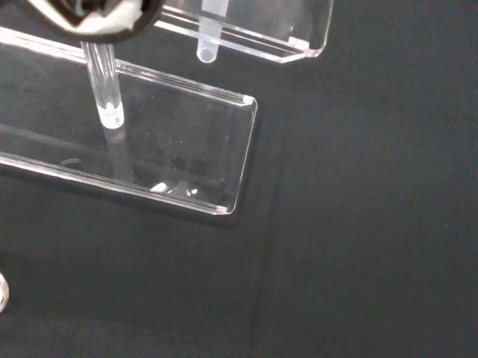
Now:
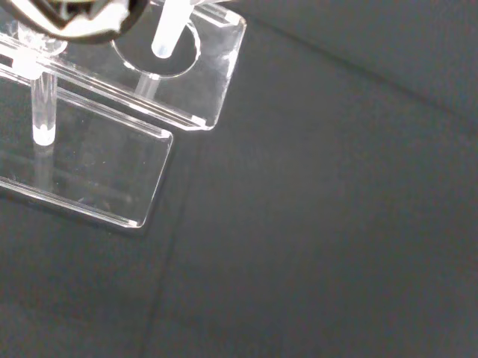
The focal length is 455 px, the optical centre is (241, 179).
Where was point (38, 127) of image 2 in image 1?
[103, 106]
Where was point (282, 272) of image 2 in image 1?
[411, 256]
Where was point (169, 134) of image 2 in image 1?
[252, 100]
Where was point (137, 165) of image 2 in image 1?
[220, 141]
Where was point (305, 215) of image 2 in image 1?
[433, 183]
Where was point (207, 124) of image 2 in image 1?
[312, 47]
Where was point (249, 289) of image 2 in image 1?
[371, 279]
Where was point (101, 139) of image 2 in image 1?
[176, 115]
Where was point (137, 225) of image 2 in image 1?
[227, 211]
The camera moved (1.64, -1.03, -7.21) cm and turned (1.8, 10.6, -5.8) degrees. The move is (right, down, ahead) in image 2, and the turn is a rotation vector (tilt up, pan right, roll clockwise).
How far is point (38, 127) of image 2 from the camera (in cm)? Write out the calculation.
Same point in image 1: (103, 106)
Lens distortion: small
Corrected for the turn = (103, 106) rotated by (-1.8, -10.6, 5.8) degrees = (14, 97)
Disparity in y = 97 - 127 = -30 px
Pixels from centre = 97 - 179 = -82 px
Depth = (focal length · move down - pixels from centre · move ahead) / disparity = (455 · (-1.03) - (-82) · (-7.21)) / (-30) = (-468.65 - 591.22) / (-30) = -1059.87 / (-30) = 35.3 cm
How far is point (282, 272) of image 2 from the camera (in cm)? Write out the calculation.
Same point in image 1: (411, 256)
Lens distortion: small
Corrected for the turn = (411, 256) rotated by (-1.8, -10.6, 5.8) degrees = (312, 279)
Disparity in x = 312 - 282 = 30 px
Pixels from centre = 312 - 241 = 71 px
Depth = (focal length · move right - pixels from centre · move ahead) / disparity = (455 · 1.64 - 71 · (-7.21)) / 30 = (746.2 - (-511.91)) / 30 = 1258.11 / 30 = 41.9 cm
